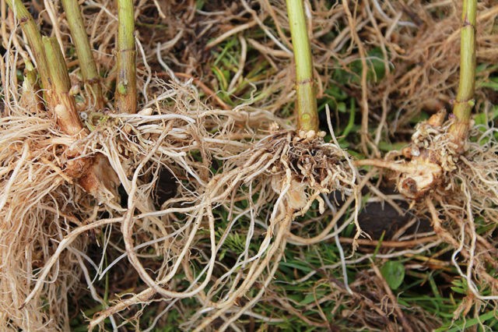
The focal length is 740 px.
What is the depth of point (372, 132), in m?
0.537
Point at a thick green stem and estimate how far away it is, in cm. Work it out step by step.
Location: (61, 90)
Opposite edges: (49, 37), (71, 134)
Apparent size = sqrt((71 - 49)^2 + (134 - 37)^2) = 99 px
Physical size: about 5.8 cm
Distance from the camera = focal length * physical size / apparent size = 740 * 5.8 / 99 = 43.4 cm
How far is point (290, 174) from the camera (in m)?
0.446
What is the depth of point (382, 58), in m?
0.544
